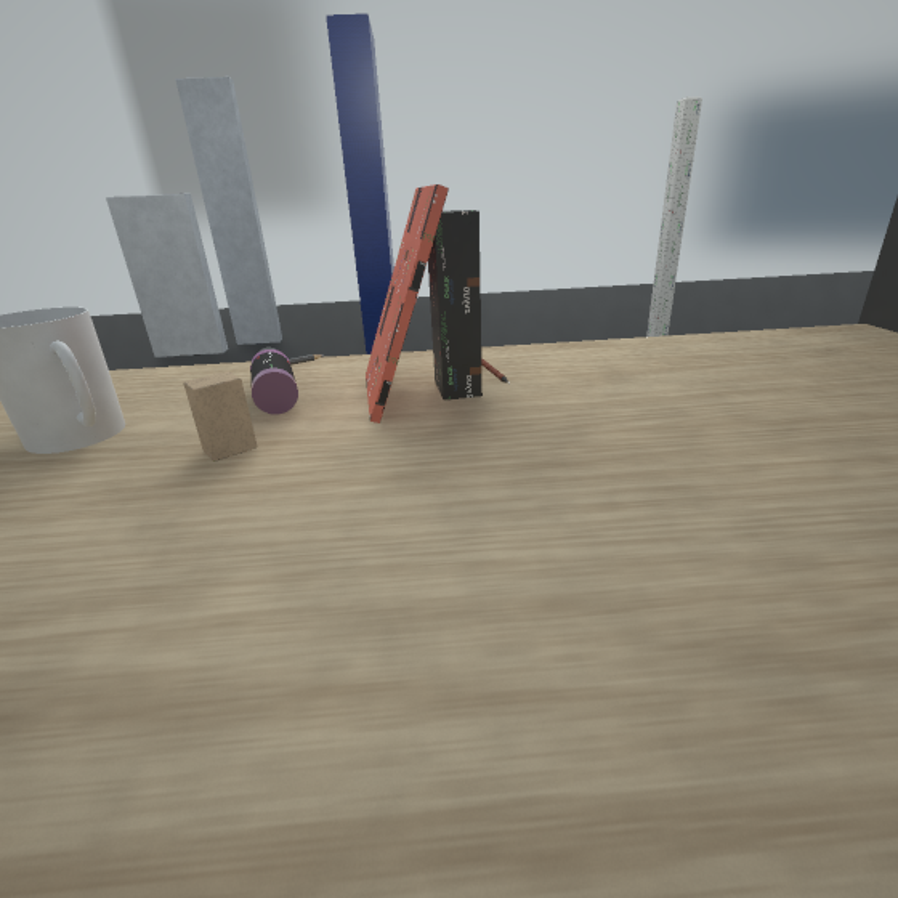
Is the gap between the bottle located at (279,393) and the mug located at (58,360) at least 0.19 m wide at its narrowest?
no
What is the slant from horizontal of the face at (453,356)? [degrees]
around 90°
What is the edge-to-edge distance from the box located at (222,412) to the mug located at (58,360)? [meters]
around 0.09 m
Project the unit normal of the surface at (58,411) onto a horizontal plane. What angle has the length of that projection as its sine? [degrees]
around 88°
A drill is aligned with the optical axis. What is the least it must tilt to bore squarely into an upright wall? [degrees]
around 26°
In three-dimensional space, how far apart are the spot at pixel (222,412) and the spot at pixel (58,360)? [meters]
around 0.16 m
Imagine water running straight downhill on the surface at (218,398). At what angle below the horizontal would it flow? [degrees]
around 90°
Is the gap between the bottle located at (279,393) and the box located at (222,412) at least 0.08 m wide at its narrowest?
no
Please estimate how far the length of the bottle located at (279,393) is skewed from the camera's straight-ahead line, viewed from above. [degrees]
around 19°
